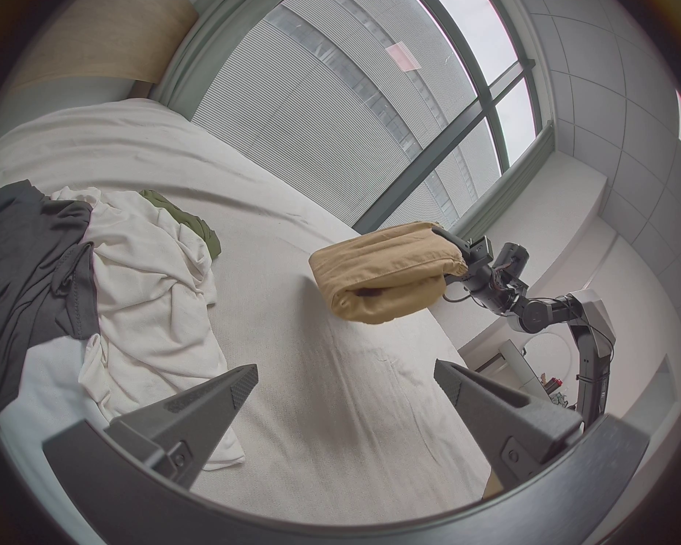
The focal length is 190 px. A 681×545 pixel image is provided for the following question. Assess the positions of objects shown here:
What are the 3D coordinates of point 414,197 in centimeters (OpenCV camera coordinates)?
(58.5, -59.3, 137.0)

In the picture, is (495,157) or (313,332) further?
(495,157)

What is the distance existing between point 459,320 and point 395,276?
1.942m

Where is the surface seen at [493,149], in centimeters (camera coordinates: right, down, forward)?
(146.5, -117.3, 128.4)

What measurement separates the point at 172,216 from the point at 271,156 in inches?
38.29

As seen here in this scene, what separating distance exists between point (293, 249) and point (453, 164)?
154.7 centimetres

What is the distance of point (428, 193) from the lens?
1.378 meters

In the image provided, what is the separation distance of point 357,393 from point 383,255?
0.758 feet

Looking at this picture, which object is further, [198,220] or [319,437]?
[198,220]

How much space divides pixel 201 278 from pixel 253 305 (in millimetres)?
87

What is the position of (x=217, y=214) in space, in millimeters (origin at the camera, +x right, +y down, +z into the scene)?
(-254, -119, 341)

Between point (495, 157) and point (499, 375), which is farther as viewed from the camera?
point (499, 375)

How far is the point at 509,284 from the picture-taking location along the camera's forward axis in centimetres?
27.2

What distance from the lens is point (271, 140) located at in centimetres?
90.7

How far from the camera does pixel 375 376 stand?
34.3 centimetres

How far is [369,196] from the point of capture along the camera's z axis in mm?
1387

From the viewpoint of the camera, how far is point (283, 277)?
1.206ft

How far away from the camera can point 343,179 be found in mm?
1228

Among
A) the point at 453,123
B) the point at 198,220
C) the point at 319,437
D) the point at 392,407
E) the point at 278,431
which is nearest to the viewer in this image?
the point at 278,431

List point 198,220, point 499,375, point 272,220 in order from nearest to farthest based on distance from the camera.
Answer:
point 198,220, point 272,220, point 499,375

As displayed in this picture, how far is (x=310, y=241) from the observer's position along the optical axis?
0.580 m

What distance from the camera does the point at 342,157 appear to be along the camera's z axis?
3.667ft

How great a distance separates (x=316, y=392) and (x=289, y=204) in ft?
2.213
